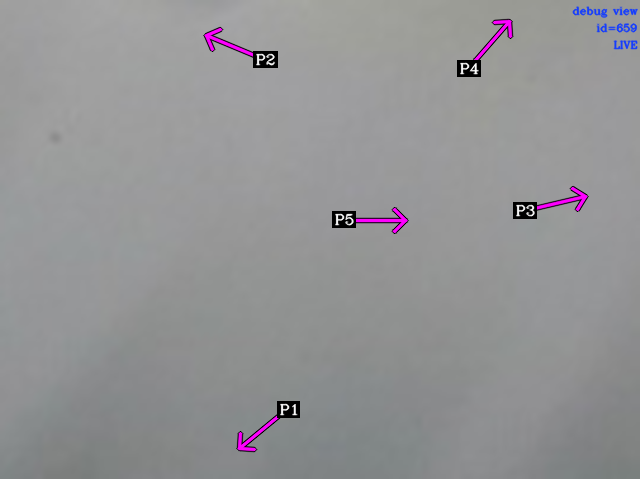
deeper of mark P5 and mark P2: mark P2
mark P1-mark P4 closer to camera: mark P1
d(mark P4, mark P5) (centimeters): 6.1
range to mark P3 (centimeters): 18.4
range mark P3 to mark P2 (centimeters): 9.6
